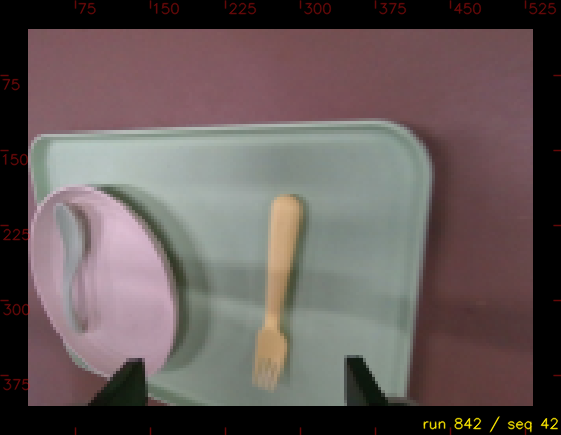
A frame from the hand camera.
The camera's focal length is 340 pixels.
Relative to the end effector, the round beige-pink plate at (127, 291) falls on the left.
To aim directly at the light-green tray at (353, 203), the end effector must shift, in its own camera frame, up.
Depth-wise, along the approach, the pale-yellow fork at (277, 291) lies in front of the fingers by 9 cm.
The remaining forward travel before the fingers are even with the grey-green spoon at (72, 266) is 18 cm.
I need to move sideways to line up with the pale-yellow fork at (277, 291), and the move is 2 cm to the right.
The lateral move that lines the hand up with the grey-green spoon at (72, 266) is 18 cm to the left.
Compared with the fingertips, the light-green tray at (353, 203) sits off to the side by 7 cm to the right.
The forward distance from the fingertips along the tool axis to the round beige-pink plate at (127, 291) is 17 cm.
